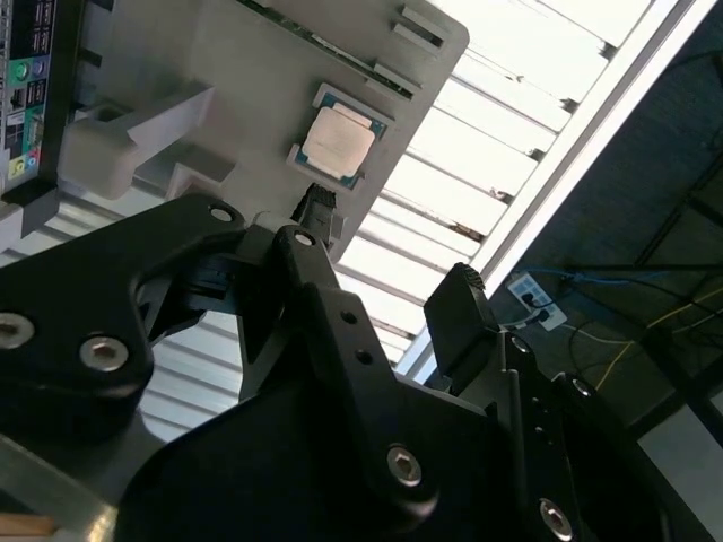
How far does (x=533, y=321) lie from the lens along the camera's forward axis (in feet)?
4.664

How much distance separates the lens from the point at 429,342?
17.31 inches

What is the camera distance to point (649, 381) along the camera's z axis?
5.057ft

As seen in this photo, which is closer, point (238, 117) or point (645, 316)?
point (238, 117)

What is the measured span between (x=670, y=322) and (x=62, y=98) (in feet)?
5.323

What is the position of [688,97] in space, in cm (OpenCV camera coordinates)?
(80.6, -41.7, 108.4)

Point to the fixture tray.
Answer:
(261,85)

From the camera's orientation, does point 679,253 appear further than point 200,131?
Yes

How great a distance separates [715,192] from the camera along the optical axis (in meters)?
1.181

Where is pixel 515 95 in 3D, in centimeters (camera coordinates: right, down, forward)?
(11.2, -12.3, 31.8)

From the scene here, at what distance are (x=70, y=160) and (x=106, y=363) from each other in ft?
0.592

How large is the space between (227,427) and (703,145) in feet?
4.740

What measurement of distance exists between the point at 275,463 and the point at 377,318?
36.0 centimetres

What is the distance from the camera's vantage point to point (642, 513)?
0.087 m

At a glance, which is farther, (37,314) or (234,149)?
(234,149)

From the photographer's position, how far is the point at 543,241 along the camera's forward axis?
1.288m

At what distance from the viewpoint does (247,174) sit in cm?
34.7

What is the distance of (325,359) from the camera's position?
0.079m
